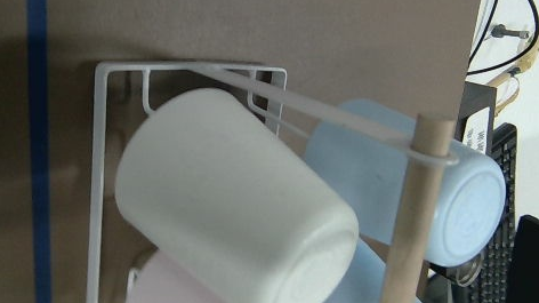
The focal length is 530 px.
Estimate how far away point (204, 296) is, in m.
0.223
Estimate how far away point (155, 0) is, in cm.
30.8
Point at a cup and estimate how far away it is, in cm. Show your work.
Position in the image: (210, 185)
Edges: (143, 125), (329, 292)
Size in the image = √((329 - 143)² + (292 - 125)²) = 250 px
True size ≈ 10.3 cm
Depth = focal length × true size / size in the image = 530 × 10.3 / 250 = 21.8 cm
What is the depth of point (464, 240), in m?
0.254
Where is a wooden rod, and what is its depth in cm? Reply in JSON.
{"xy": [434, 130], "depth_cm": 19.3}
